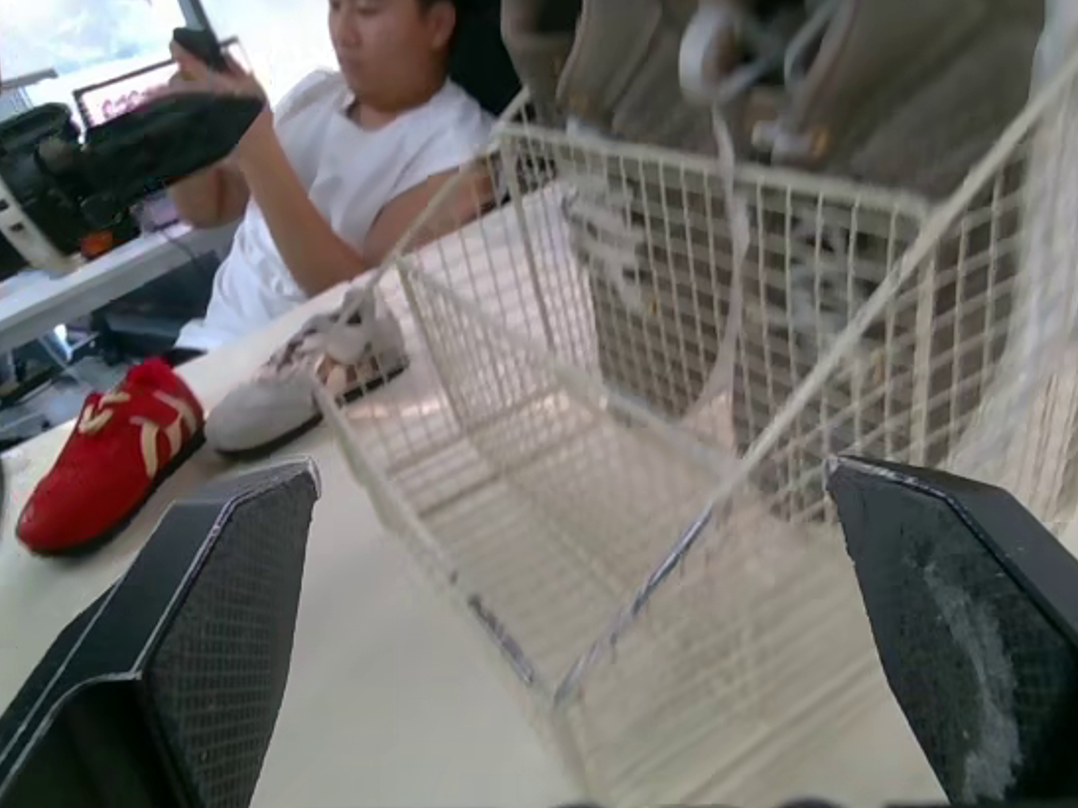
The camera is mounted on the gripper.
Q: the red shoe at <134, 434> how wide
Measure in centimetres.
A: 6.8 centimetres.
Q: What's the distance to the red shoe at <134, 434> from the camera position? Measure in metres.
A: 0.522 metres.
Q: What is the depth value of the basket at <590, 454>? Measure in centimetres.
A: 44.8 centimetres.
